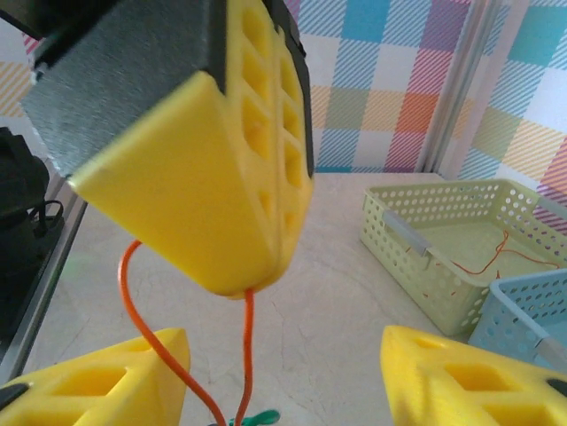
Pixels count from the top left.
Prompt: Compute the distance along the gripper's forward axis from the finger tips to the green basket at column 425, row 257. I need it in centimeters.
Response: 25.3 cm

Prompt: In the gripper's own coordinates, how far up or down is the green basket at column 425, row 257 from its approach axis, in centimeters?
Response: 13.8 cm down

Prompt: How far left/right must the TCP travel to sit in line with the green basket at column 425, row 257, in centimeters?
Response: 15.8 cm right

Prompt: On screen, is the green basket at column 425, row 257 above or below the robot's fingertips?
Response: above

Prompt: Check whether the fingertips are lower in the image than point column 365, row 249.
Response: yes

